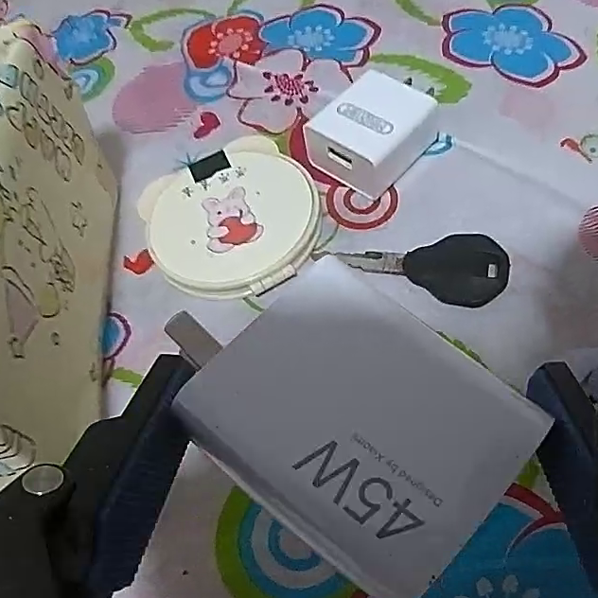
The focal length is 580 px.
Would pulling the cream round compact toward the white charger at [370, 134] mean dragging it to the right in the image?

yes

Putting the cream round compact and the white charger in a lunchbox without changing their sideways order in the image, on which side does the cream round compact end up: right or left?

left

